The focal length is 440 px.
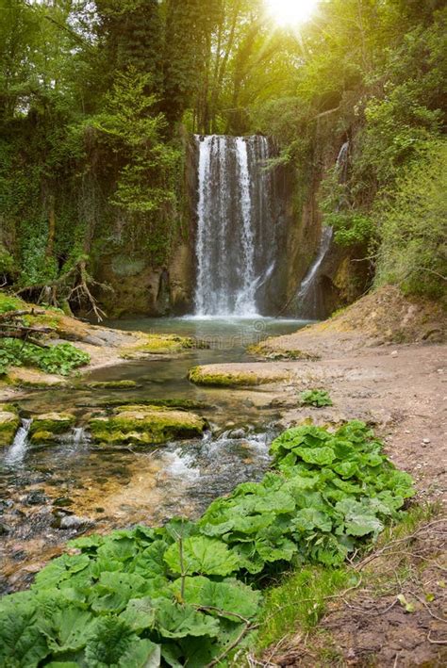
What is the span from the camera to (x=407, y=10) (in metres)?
13.4

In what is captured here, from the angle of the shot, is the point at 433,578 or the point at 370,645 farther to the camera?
the point at 433,578

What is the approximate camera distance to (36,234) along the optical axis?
17.9 metres

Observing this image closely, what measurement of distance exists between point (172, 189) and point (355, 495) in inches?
680

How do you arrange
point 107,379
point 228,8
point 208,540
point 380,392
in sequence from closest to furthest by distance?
1. point 208,540
2. point 380,392
3. point 107,379
4. point 228,8

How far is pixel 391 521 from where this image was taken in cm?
304

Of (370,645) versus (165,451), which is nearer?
(370,645)

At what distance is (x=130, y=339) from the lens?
1190 centimetres

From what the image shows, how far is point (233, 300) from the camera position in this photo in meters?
19.6

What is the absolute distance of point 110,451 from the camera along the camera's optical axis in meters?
5.05

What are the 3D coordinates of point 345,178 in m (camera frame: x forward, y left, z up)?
(16.31, -4.48, 5.71)

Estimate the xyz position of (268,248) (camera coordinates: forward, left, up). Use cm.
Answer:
(2005, -202, 387)

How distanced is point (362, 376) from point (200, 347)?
546cm

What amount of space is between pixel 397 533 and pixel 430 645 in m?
1.11

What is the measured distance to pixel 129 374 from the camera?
880cm

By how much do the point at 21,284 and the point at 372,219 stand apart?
12.3m

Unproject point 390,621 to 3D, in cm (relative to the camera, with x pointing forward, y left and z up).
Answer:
(182, -68, -118)

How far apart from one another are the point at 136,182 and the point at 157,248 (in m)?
2.79

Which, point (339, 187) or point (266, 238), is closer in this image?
point (339, 187)

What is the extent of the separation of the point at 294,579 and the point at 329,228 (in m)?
16.1

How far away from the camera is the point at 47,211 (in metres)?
18.3

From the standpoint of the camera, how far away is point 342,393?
253 inches

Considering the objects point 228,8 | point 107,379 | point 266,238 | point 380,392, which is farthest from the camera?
point 228,8
